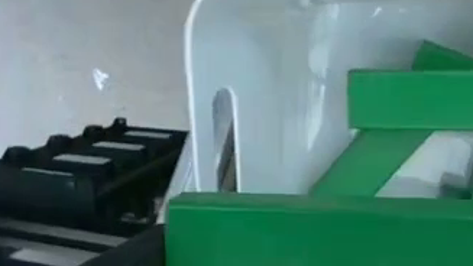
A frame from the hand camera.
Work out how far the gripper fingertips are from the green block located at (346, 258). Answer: About 1.5 cm from the green block located at (346, 258).
